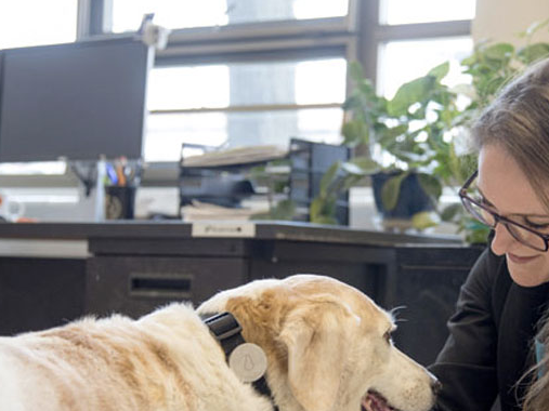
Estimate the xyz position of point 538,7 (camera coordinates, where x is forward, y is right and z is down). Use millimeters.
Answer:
(2936, 857, -646)

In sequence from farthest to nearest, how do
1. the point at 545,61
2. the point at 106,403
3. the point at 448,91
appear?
the point at 448,91 > the point at 545,61 > the point at 106,403

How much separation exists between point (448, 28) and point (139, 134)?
132cm

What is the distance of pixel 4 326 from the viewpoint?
355cm

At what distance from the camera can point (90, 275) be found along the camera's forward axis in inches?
91.3

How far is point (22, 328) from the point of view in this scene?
356 centimetres

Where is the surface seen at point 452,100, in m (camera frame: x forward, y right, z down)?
(2.61, 0.51, -0.30)

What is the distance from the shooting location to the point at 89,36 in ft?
14.3

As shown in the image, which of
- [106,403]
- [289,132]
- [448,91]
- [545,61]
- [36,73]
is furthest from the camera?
[289,132]

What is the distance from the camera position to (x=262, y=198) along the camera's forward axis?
2.95 m

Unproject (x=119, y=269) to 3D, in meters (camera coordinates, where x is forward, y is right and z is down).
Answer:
(2.27, -0.37, 0.16)

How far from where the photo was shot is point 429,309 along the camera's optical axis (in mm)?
2263

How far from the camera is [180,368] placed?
117 centimetres

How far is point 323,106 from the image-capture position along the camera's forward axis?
3756mm

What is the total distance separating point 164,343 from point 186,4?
3156mm

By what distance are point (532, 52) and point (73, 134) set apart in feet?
4.91

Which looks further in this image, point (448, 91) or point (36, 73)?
point (36, 73)

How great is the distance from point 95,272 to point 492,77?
1.16m

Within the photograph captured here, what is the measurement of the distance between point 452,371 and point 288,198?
3.92 ft

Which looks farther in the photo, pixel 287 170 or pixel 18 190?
pixel 18 190

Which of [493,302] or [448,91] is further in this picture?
[448,91]

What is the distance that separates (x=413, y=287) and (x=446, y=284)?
85 mm

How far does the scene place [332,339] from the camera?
1269 mm
